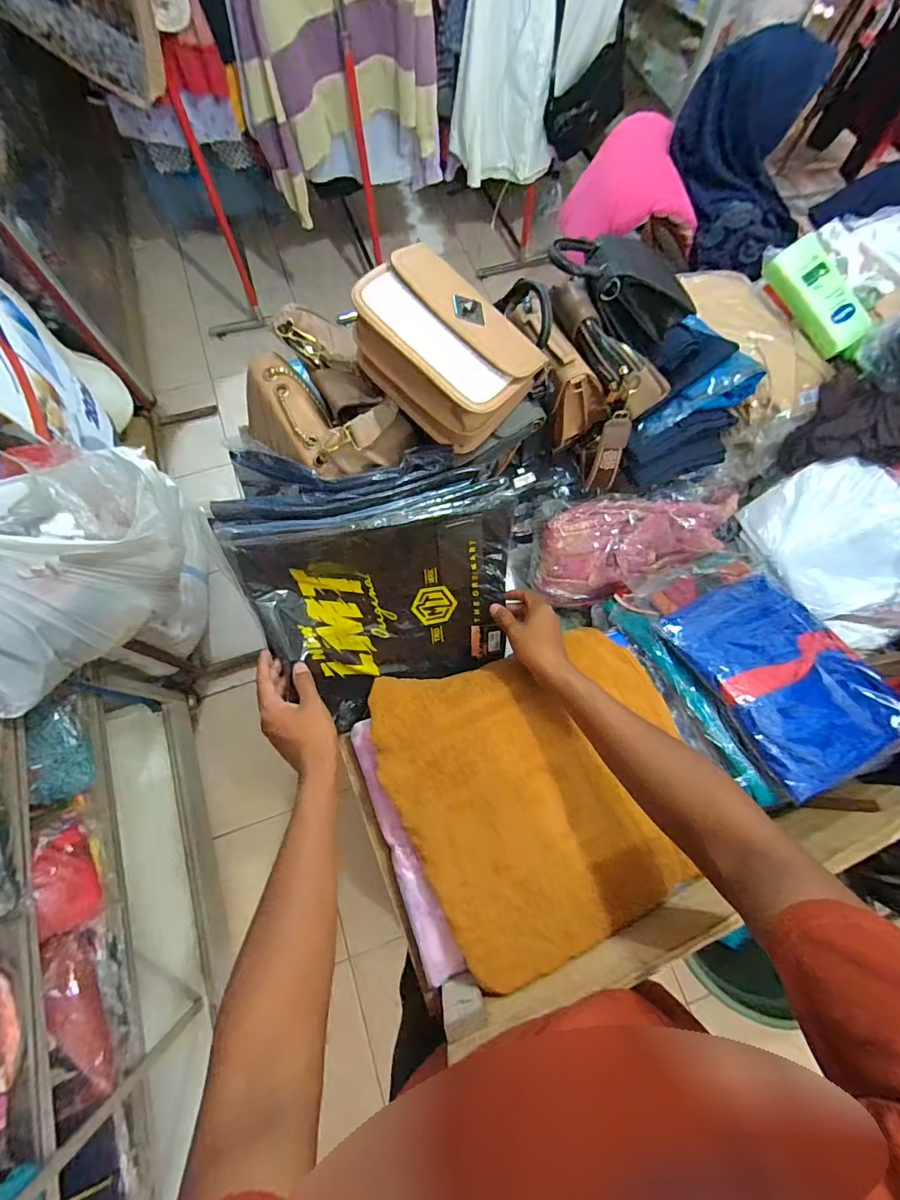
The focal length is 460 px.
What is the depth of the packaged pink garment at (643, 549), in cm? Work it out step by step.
Edge pixels: (533, 569), (735, 507)
Actual span ≈ 35.7 cm
Span in pixels = √((735 - 533)² + (569 - 507)²) = 211 px
Distance = focal length · actual span / span in pixels = 460 · 35.7 / 211 = 77.8 cm
